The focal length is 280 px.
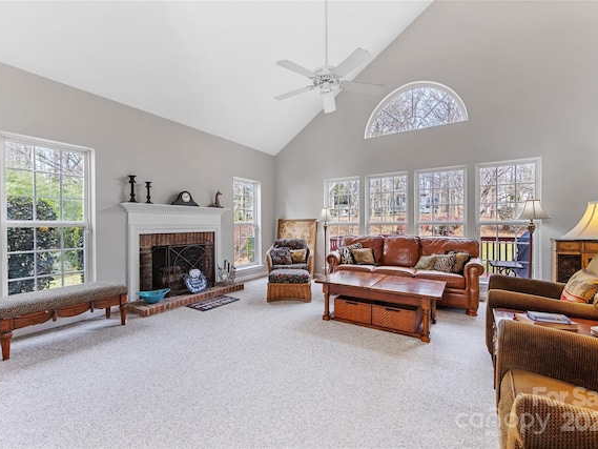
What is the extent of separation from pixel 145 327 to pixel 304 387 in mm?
2181

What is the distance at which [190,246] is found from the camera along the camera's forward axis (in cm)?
470

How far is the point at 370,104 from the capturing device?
17.4ft

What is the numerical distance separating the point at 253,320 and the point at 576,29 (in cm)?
580

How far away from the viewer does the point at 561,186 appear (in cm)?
384

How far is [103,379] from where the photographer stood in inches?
86.6

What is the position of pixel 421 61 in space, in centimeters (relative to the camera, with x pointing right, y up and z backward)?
(215, 284, -479)

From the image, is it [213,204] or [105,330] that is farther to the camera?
[213,204]

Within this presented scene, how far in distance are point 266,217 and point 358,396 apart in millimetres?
4756

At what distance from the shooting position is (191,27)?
3.38m

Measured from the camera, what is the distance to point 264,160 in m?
6.29

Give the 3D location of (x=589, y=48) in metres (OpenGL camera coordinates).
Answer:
(3.91, 2.36, -3.65)

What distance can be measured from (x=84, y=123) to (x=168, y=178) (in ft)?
4.01

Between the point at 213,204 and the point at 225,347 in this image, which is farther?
the point at 213,204

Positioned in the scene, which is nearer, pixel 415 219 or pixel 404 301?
pixel 404 301

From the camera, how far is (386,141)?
5.18 m

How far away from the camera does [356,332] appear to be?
3020 millimetres

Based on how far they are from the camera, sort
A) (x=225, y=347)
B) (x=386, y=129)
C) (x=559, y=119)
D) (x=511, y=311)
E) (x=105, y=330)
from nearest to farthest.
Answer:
1. (x=511, y=311)
2. (x=225, y=347)
3. (x=105, y=330)
4. (x=559, y=119)
5. (x=386, y=129)

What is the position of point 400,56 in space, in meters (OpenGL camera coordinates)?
(1.84, 3.02, -4.95)

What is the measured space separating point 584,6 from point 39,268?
7.64 metres

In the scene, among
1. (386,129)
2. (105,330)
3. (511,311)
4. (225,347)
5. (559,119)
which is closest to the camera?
(511,311)

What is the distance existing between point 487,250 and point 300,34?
4.46m

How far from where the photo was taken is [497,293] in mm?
2260
